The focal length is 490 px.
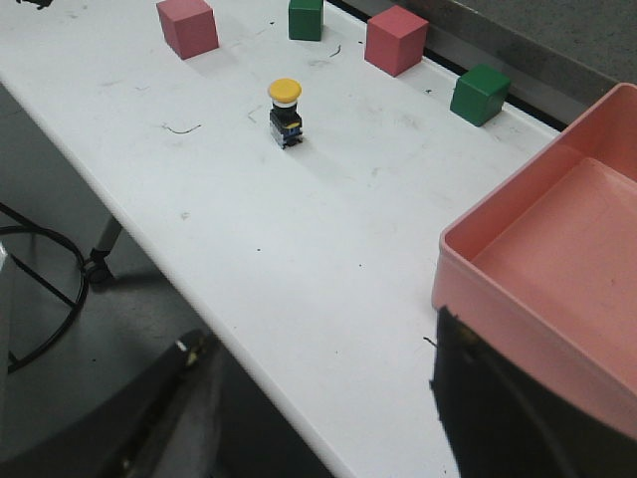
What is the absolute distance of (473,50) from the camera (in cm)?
65.7

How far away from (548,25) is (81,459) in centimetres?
68.2

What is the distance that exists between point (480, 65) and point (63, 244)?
1205 mm

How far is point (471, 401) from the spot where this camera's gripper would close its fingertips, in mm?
36

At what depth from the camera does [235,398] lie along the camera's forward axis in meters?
1.16

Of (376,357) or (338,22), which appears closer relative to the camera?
(376,357)

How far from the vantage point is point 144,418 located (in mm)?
76

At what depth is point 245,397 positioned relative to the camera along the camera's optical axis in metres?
1.16

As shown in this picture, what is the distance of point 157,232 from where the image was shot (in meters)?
0.52

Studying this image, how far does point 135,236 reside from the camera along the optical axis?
524mm

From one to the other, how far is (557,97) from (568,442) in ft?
2.04

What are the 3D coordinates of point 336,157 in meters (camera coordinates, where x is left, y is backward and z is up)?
(-0.026, -0.596, 0.085)

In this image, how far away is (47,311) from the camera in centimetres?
129.2

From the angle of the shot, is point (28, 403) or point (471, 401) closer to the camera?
point (471, 401)

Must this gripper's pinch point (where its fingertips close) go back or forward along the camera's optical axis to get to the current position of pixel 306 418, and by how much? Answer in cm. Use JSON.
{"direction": "forward", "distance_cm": 28.9}

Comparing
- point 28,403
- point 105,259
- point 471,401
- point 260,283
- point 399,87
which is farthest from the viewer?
point 105,259

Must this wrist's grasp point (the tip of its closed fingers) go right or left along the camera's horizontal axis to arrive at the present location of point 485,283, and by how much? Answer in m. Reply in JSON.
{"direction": "right", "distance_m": 0.127}

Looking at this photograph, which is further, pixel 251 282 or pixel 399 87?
pixel 399 87

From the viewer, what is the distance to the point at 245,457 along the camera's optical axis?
1079mm

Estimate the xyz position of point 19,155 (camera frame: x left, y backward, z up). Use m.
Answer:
(0.974, -1.627, 0.235)

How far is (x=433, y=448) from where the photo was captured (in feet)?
1.29

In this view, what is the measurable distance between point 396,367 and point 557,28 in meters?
0.46

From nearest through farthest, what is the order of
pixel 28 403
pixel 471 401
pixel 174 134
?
pixel 471 401
pixel 174 134
pixel 28 403

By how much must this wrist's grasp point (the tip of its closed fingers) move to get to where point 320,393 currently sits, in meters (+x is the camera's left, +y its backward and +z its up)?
(-0.002, -0.302, -0.110)

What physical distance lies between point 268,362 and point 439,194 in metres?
0.27

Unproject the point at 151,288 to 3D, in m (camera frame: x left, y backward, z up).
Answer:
(0.445, -1.337, -0.165)

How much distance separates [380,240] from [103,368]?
955mm
